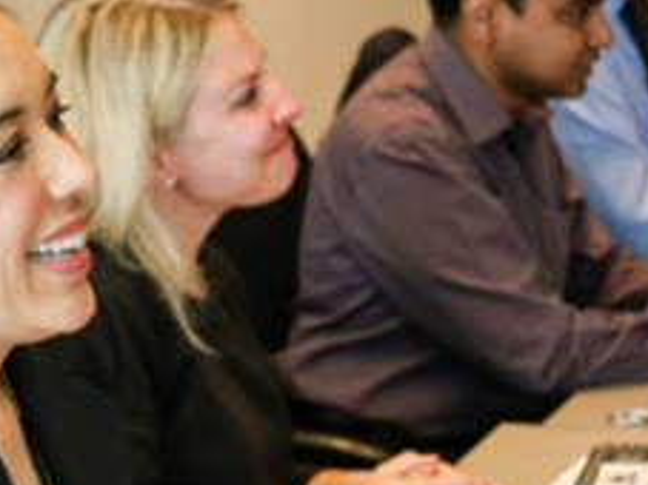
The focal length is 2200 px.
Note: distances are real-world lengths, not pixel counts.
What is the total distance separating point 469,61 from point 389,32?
0.52 metres

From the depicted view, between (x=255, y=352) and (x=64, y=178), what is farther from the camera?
(x=255, y=352)

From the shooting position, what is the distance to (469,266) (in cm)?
317

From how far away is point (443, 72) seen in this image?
3364mm

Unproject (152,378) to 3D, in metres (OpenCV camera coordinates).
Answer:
(-0.19, 0.15, 2.53)

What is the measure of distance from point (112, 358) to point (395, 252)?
83 cm

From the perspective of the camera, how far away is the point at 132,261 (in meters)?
2.53

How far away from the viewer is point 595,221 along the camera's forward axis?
378 cm

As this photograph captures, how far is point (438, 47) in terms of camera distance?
3.40m

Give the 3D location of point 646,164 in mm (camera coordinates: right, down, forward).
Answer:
(607, -149, 4128)

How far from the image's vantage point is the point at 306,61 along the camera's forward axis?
256 inches

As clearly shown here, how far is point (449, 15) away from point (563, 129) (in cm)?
78

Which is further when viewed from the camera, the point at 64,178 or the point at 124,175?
the point at 124,175

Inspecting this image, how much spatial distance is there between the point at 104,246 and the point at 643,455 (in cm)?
66

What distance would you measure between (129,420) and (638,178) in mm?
1850

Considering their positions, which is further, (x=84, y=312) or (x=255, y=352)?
(x=255, y=352)

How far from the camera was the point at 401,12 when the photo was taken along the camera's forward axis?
741 centimetres

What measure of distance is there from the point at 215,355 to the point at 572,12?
107cm

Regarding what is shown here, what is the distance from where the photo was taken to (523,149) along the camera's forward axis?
3.52 m

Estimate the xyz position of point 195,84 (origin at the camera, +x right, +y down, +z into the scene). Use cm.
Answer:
(-15, -18, 262)

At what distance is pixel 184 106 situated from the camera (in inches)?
103
